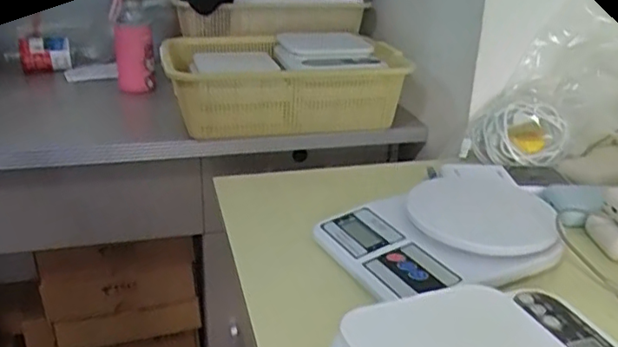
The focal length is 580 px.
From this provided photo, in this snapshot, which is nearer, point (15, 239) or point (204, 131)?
point (204, 131)

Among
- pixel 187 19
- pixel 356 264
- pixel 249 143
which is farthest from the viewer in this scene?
pixel 187 19

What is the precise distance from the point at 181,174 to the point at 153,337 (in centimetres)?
37.1

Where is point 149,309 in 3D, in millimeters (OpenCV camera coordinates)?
(-289, 247, 1062)

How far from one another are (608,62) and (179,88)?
0.58 metres

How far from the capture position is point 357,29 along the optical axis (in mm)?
1106

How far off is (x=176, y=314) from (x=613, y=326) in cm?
79.8

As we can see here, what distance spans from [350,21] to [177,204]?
1.553ft

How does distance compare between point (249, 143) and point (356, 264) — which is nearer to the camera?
point (356, 264)

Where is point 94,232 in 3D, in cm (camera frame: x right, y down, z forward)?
(-38.2, 10.4, 104.0)

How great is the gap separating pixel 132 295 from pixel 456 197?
67.4cm

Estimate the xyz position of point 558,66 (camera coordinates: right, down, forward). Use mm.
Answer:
(325, -140, 761)

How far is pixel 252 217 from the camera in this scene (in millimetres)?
724

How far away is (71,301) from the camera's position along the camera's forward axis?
101.5 cm

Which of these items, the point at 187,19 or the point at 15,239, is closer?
the point at 15,239

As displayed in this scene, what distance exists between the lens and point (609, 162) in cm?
73.3

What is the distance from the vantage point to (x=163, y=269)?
1.02 m

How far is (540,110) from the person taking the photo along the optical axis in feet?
2.43

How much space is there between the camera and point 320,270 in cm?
79.8

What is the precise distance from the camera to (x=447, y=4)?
875 mm

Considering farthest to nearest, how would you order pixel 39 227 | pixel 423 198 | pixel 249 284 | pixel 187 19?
pixel 187 19
pixel 39 227
pixel 249 284
pixel 423 198

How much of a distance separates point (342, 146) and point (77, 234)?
1.655ft

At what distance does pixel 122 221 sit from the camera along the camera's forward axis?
1.03 meters
